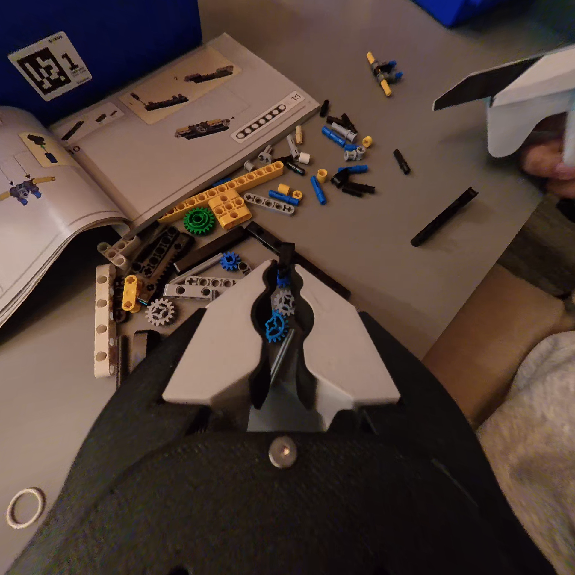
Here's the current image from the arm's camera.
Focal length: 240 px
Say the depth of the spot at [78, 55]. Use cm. 18 cm.
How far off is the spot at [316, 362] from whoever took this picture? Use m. 0.07 m.
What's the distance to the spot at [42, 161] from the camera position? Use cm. 15 cm.
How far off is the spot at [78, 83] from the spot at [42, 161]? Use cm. 9 cm.
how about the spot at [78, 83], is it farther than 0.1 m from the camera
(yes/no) Yes.
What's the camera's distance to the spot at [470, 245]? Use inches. 7 in.
